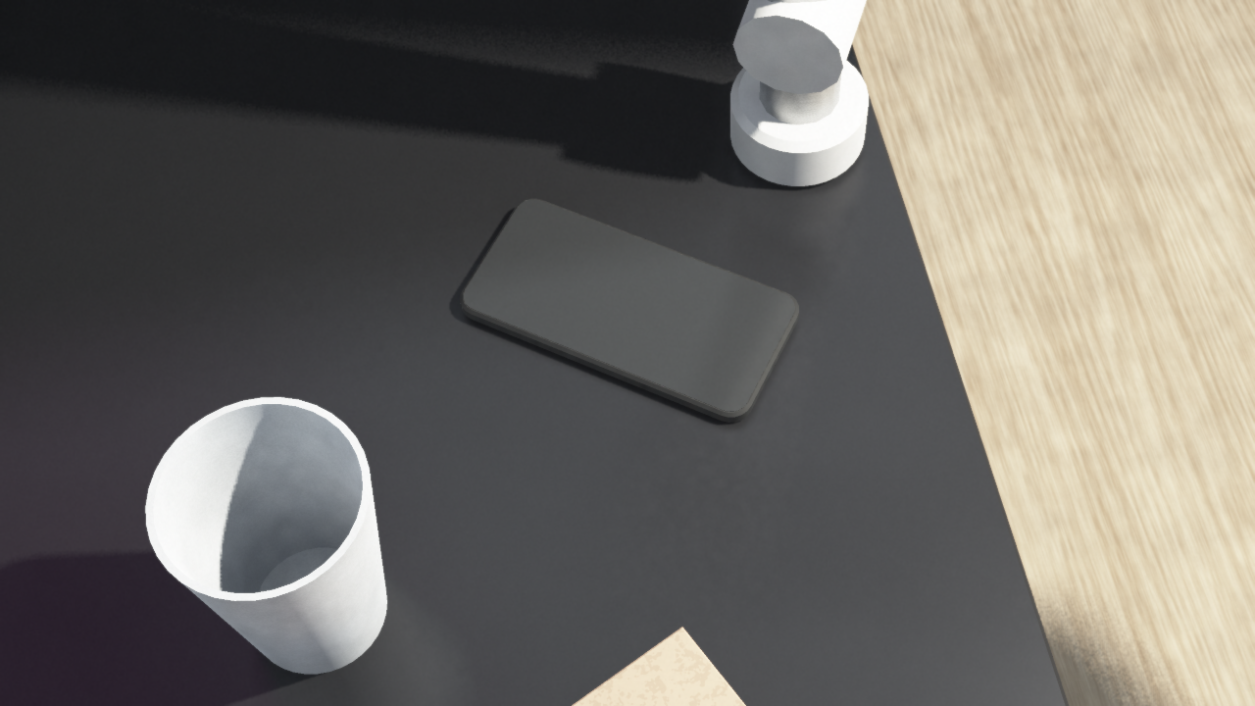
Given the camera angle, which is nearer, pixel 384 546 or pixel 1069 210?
pixel 384 546

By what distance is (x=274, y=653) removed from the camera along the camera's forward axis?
2.320ft

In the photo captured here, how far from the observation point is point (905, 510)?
76.1cm

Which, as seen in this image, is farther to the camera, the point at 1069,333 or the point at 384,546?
the point at 1069,333

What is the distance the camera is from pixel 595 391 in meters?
0.800

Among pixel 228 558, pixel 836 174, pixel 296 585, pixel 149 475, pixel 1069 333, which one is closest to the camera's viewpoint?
pixel 296 585

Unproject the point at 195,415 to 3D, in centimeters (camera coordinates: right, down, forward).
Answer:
(-20.4, 2.9, 80.4)

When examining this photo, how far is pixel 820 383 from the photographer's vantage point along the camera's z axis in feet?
2.611

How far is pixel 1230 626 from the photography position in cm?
148.5

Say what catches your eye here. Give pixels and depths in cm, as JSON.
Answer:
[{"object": "cup", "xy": [274, 529], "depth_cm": 74.0}]

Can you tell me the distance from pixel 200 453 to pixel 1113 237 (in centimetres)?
122.1

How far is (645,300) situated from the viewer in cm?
81.5

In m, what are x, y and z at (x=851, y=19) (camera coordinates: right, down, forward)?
(0.102, -0.151, 0.774)

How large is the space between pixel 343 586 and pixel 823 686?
20.8 centimetres

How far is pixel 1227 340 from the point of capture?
1.632 m

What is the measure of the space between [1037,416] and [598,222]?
867mm

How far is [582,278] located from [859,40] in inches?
43.35

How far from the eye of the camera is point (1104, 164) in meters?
1.745
